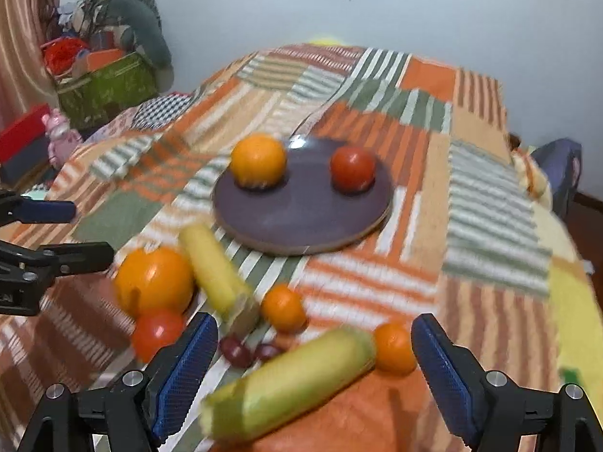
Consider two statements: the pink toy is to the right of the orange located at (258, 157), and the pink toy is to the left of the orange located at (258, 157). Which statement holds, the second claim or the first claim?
the second claim
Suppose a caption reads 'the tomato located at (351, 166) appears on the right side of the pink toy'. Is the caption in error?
no
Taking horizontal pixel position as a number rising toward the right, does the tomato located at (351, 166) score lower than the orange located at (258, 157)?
no
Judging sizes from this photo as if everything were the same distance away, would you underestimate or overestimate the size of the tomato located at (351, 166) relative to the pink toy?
overestimate
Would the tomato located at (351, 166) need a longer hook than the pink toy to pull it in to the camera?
no
